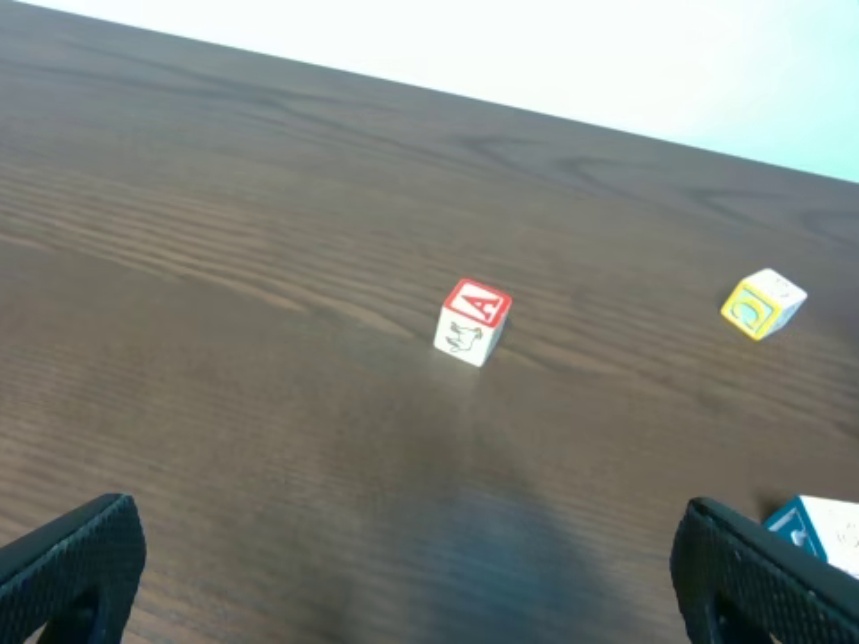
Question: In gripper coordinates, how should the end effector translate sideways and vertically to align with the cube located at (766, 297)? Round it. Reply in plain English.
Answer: The in-plane displacement from the gripper axis to the cube located at (766, 297) amounts to 23 centimetres to the right and 7 centimetres down.

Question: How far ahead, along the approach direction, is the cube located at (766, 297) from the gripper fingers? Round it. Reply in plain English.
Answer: The cube located at (766, 297): 26 centimetres.

